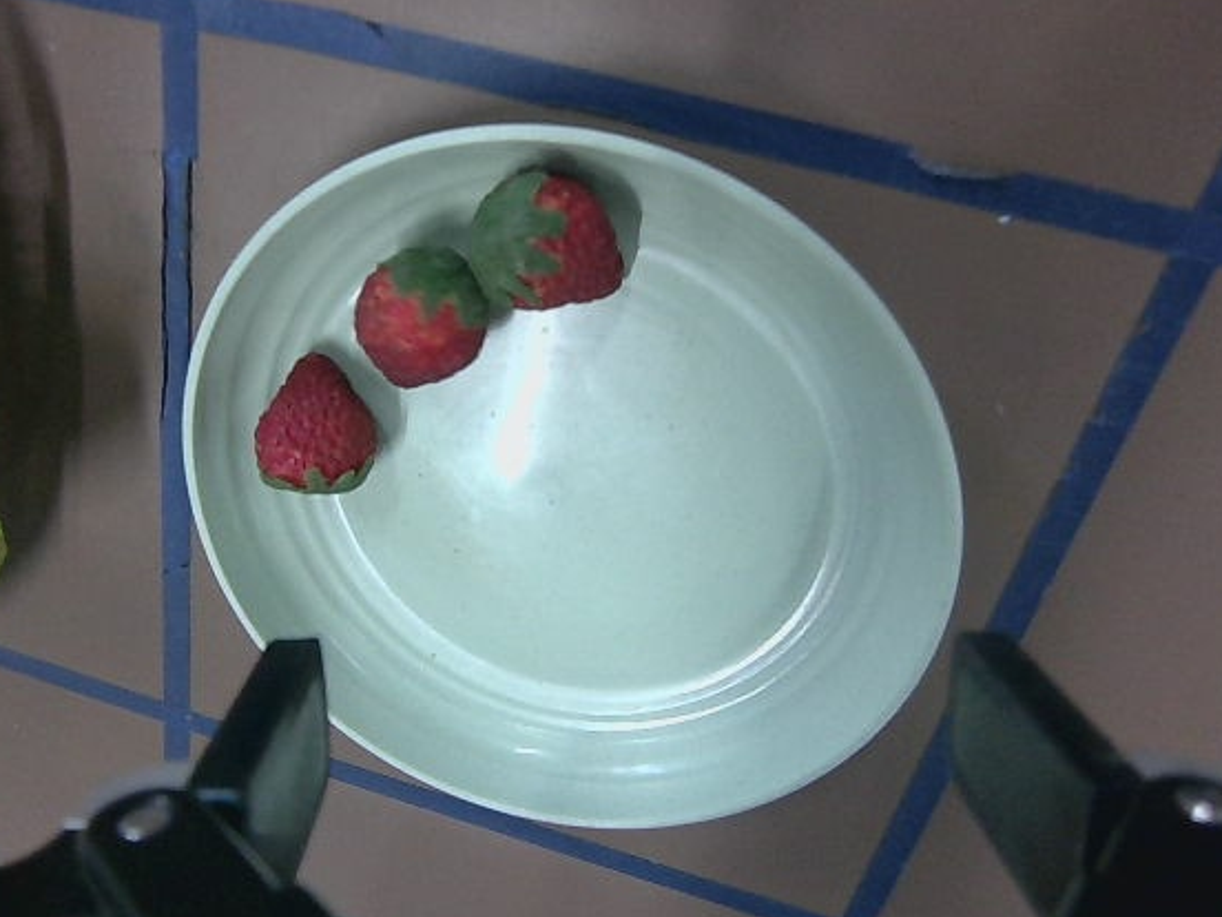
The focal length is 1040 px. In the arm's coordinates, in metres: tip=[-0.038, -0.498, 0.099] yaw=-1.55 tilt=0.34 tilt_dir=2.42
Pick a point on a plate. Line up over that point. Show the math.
Plate: at (634, 581)
Where the gripper would land: (713, 381)
Gap right in the picture ≈ -0.019 m
Gap up in the picture ≈ -0.061 m
Picture right, in the arm's axes = (cos(yaw), sin(yaw)) = (cos(-1.55), sin(-1.55)) = (0.021, -1.000)
Picture up, in the arm's axes = (-sin(yaw), cos(yaw)) = (1.000, 0.021)
Move = gap right * picture right + gap up * picture up = -0.019 * (0.021, -1.000) + (-0.061) * (1.000, 0.021) = (-0.061, 0.018) m
Target = tip + move = (-0.038, -0.498) + (-0.061, 0.018) = (-0.099, -0.480) m
Length of the move = sqrt((-0.061)^2 + 0.018^2) = 0.064 m
Lined up before the move (within 0.02 m)? 0.064 >= 0.02, so no
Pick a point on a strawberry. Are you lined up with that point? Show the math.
Strawberry: at (421, 306)
Where the gripper would land: (713, 381)
Gap right in the picture ≈ -0.065 m
Gap up in the picture ≈ 0.021 m
Picture right, in the arm's axes = (cos(yaw), sin(yaw)) = (cos(-1.55), sin(-1.55)) = (0.021, -1.000)
Picture up, in the arm's axes = (-sin(yaw), cos(yaw)) = (1.000, 0.021)
Move = gap right * picture right + gap up * picture up = -0.065 * (0.021, -1.000) + 0.021 * (1.000, 0.021) = (0.020, 0.065) m
Target = tip + move = (-0.038, -0.498) + (0.020, 0.065) = (-0.018, -0.433) m
Length of the move = sqrt(0.020^2 + 0.065^2) = 0.068 m
Lined up (within 0.02 m)? 0.068 >= 0.02, so no
